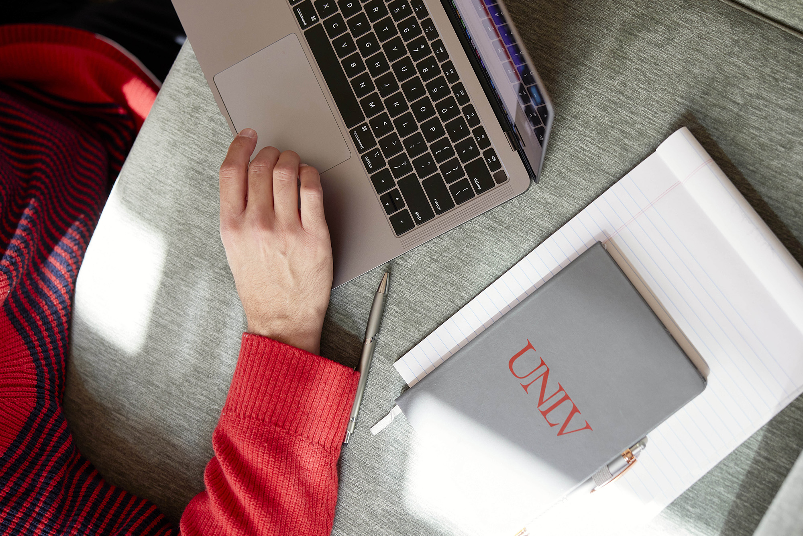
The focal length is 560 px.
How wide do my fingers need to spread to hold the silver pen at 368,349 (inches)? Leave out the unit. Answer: 0.3
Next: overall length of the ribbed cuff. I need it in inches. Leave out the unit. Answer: 4.1
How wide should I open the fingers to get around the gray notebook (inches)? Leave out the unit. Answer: 5.5
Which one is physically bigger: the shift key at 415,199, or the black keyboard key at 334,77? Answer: black keyboard key
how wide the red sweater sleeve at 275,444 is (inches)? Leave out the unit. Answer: 4.3
